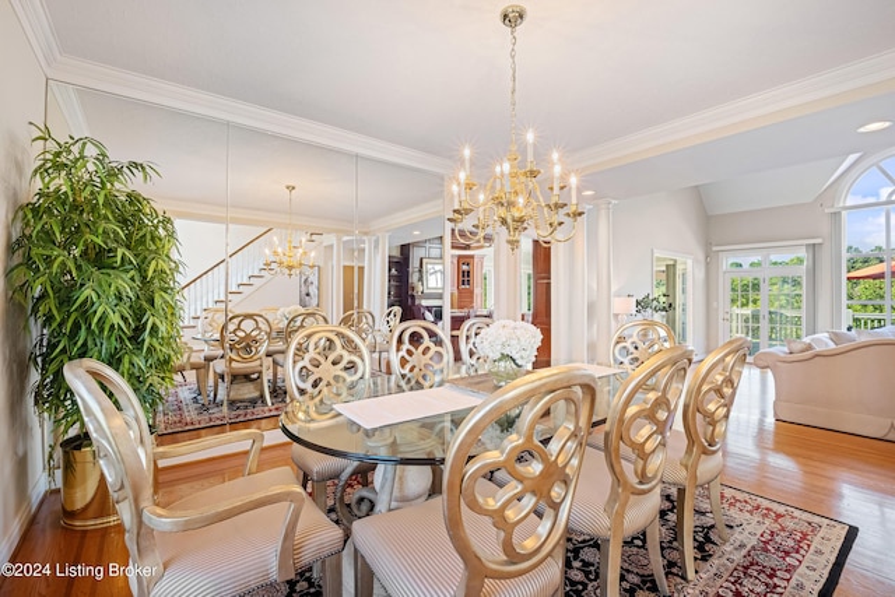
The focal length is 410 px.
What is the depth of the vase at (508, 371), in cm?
199.1
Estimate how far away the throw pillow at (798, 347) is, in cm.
380.4
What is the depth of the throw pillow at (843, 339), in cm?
438.3
